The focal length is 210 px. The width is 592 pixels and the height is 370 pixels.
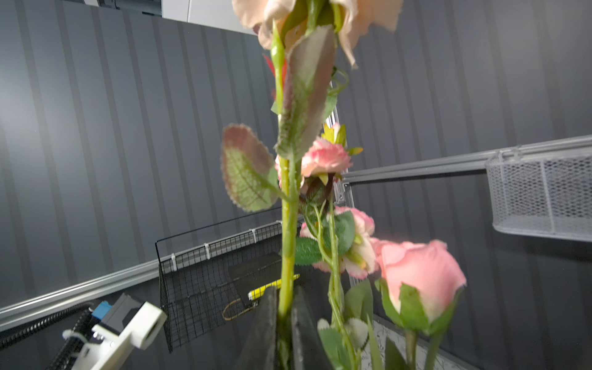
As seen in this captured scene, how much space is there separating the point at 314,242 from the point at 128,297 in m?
0.197

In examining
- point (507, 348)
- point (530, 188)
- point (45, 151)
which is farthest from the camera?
point (507, 348)

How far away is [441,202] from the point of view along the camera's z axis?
1.678 ft

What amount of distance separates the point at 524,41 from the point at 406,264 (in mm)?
490

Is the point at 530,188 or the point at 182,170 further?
the point at 182,170

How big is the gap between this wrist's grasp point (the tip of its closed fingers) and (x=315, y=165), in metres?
0.105

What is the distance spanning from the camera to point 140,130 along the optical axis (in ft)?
1.580

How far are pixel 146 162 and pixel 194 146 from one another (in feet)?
0.368

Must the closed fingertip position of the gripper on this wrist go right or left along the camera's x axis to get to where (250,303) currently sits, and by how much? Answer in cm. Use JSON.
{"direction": "left", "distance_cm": 7.1}

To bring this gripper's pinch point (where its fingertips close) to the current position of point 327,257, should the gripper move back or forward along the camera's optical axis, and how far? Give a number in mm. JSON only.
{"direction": "forward", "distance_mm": 90}

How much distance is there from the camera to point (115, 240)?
44.4cm

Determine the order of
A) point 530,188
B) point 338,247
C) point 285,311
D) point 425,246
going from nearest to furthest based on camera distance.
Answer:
1. point 285,311
2. point 425,246
3. point 338,247
4. point 530,188

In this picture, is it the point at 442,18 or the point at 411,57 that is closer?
the point at 442,18

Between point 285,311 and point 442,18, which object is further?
point 442,18

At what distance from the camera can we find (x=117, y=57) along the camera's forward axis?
46.9cm

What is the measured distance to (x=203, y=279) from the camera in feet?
1.664

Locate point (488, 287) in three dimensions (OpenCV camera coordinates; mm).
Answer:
(453, 223, 460)

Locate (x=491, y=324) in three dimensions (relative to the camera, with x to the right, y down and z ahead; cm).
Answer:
(46.7, 30.5, 46.7)

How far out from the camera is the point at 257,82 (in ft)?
2.109

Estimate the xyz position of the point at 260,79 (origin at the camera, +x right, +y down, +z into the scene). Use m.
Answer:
(-0.079, -0.295, 0.648)

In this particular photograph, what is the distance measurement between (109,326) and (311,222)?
0.212 m

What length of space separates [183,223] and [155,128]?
0.739ft

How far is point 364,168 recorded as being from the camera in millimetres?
692

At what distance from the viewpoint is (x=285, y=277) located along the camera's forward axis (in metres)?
0.082

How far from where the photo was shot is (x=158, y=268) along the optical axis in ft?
1.427

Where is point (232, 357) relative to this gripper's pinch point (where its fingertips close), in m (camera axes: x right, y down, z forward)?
(-0.138, 0.383, 0.447)

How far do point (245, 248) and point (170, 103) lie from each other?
39.8cm
